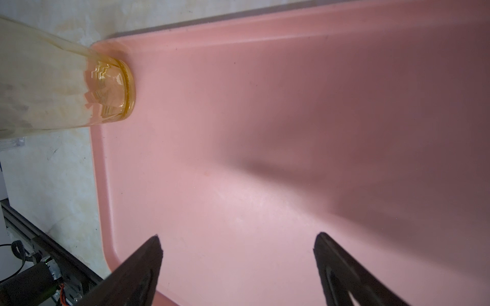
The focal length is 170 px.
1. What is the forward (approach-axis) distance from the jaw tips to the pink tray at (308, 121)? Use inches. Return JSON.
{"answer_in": 1.7}
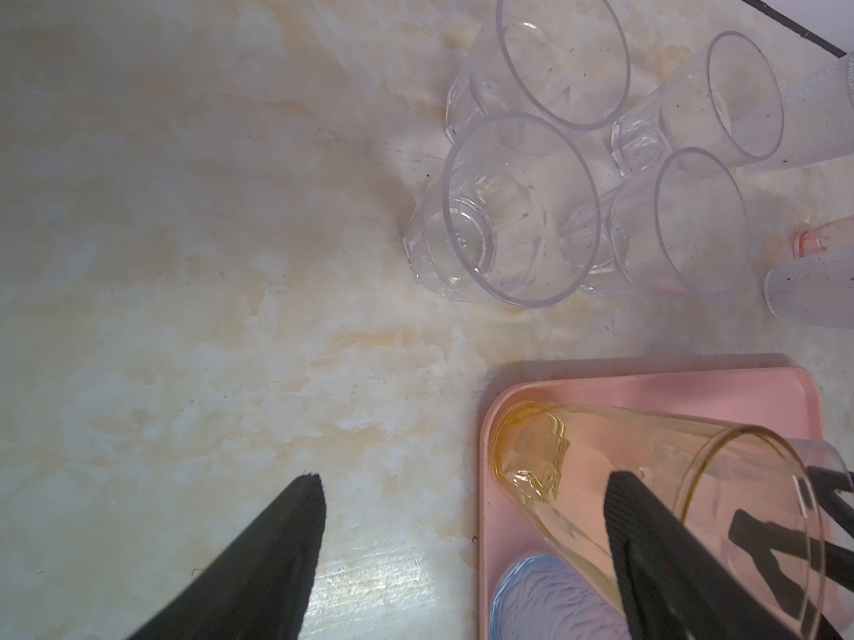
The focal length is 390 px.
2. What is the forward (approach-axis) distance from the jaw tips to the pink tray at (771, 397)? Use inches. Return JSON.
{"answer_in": 8.7}
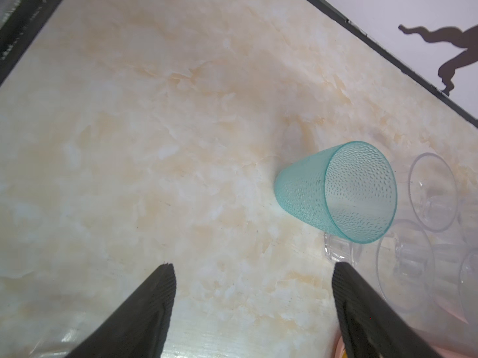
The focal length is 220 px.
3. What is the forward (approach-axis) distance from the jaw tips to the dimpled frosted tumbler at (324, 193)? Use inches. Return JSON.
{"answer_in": 3.1}
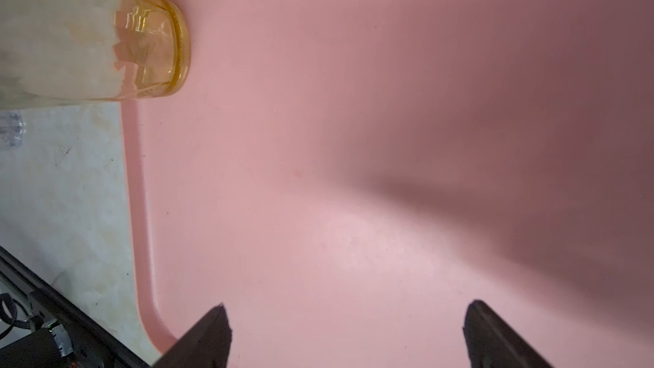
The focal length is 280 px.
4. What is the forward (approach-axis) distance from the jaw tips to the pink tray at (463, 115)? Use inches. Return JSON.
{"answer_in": 1.9}
